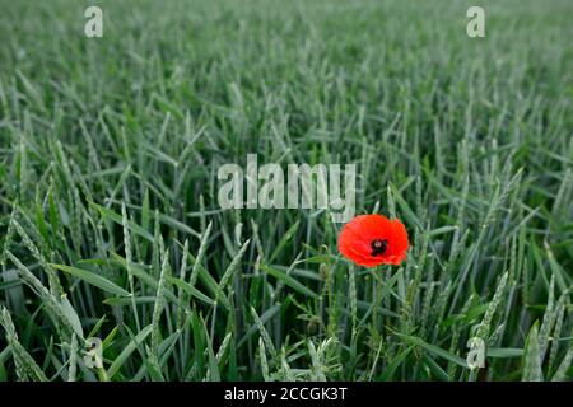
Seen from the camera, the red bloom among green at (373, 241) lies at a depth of 99.7 centimetres.
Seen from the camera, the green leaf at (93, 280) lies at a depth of 104.0 centimetres.
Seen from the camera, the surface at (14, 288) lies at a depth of 119.4 centimetres.
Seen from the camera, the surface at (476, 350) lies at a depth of 101.6 centimetres.
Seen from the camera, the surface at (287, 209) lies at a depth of 133.0 centimetres.
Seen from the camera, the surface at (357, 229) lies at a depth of 101.3 centimetres.
